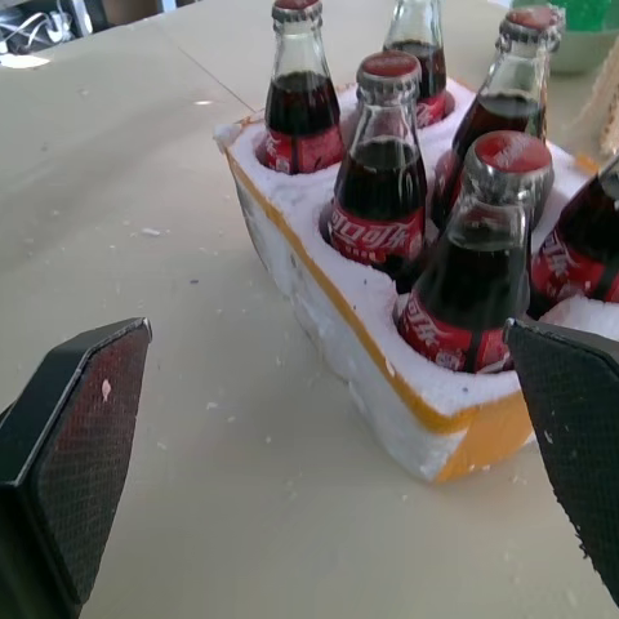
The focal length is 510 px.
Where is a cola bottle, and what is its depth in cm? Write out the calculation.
Location: (379, 205)
Opposite edges: (367, 264), (409, 54)
Span in pixels = √((409 - 367)² + (264 - 54)²) = 214 px
True span ≈ 10.0 cm
Depth = focal length × true span / span in pixels = 510 × 10.0 / 214 = 23.8 cm
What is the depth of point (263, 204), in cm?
30.5
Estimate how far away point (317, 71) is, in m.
0.29
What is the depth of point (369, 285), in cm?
24.8
